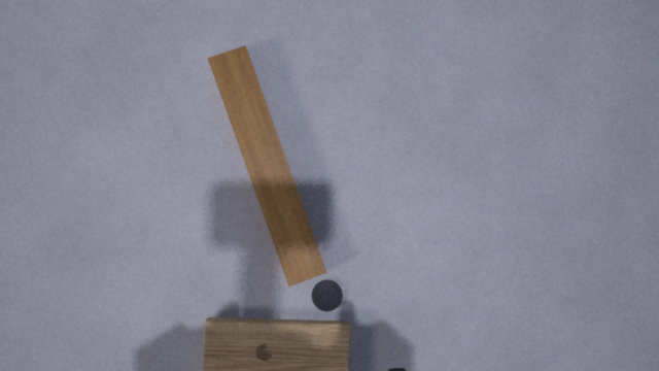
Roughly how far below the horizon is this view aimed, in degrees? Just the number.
86
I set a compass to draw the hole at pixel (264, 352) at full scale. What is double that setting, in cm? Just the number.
1
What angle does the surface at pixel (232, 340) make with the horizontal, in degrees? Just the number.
0
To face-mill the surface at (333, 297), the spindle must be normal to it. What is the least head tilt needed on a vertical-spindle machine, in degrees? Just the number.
0
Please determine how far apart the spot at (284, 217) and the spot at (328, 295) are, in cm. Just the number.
6
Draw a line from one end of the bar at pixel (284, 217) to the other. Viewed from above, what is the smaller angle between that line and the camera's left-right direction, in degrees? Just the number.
70
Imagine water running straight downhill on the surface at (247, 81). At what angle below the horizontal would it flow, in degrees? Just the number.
0
